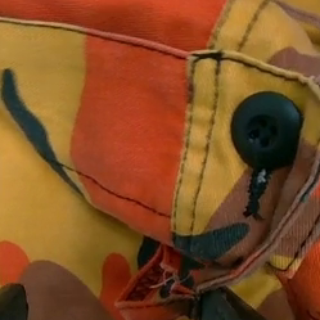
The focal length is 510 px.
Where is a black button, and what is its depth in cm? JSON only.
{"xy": [266, 127], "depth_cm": 12.3}
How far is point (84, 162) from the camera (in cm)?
15.7
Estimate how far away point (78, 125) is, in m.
0.155
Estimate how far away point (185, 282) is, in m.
0.147
